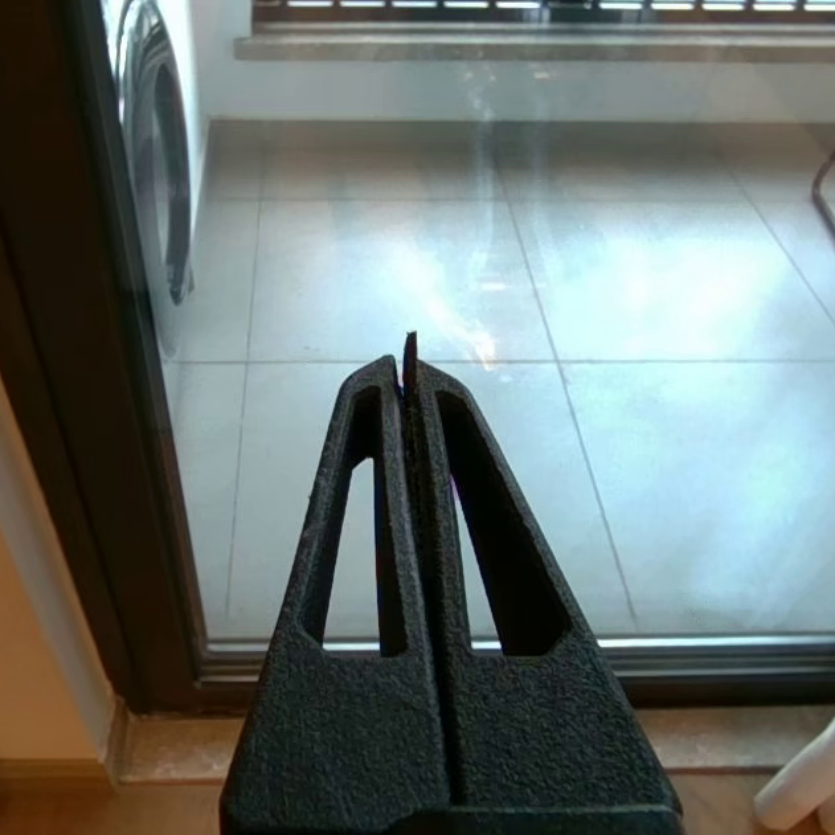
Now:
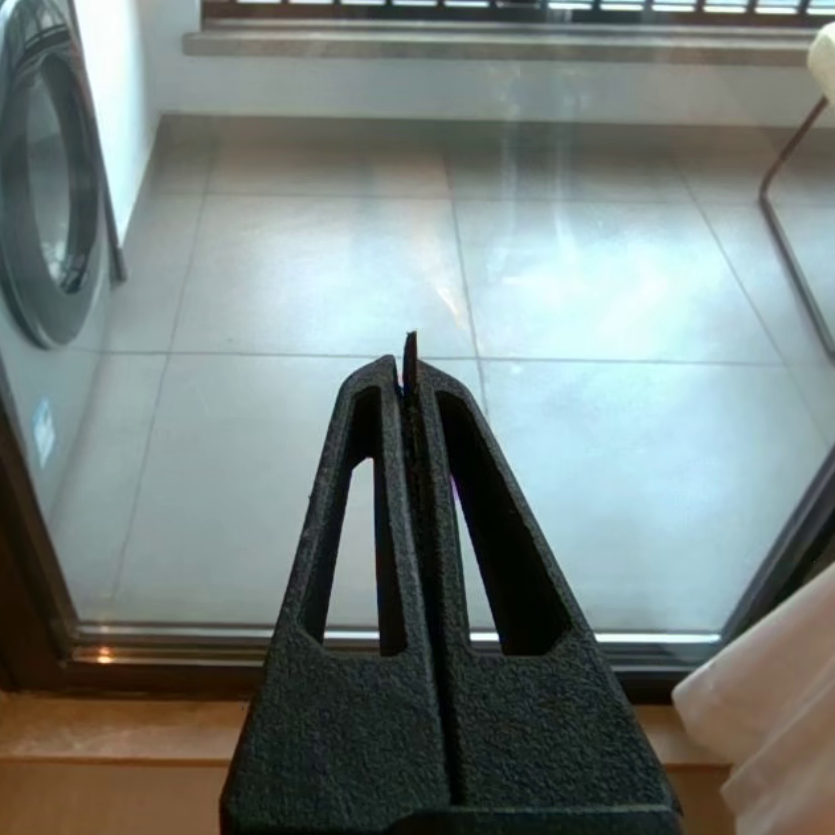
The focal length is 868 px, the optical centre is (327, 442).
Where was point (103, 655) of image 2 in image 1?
[233, 674]
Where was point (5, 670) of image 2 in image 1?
[139, 692]
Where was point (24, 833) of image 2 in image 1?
out of view
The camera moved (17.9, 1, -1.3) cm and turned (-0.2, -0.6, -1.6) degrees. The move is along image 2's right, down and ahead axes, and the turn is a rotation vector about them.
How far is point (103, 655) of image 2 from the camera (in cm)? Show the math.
In image 1: (233, 674)
Lens distortion: small
Without the rotation = (233, 674) rotated by (0.2, 0.6, 1.6) degrees = (236, 668)
Shift in x = 236 - 103 = 133 px
Pixels from centre = 236 - 327 = -91 px
Depth = (focal length · move right - pixels from centre · move ahead) / shift = (868 · 17.9 - (-91) · (-1.3)) / 133 = (15537.2 - 118.3) / 133 = 15418.9 / 133 = 115.9 cm
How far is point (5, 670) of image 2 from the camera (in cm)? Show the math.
In image 1: (139, 692)
Lens distortion: small
Without the rotation = (139, 692) rotated by (0.2, 0.6, 1.6) degrees = (142, 683)
Shift in x = 142 - 5 = 137 px
Pixels from centre = 142 - 327 = -185 px
Depth = (focal length · move right - pixels from centre · move ahead) / shift = (868 · 17.9 - (-185) · (-1.3)) / 137 = (15537.2 - 240.5) / 137 = 15296.7 / 137 = 111.7 cm
